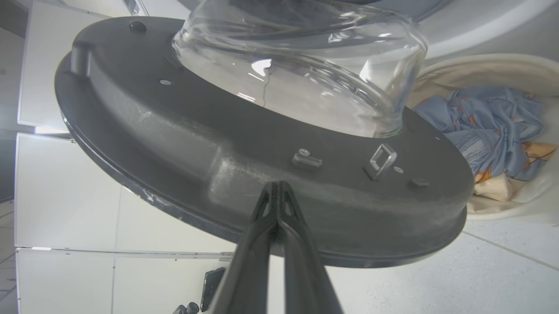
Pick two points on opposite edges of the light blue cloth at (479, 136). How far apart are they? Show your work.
Actual size ≈ 14.6 cm
Opposite edges: (479, 86), (479, 174)
Size in the image = 174 - 86 = 88 px
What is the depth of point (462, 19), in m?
0.284
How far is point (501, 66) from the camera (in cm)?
29.3
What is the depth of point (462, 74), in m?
0.356
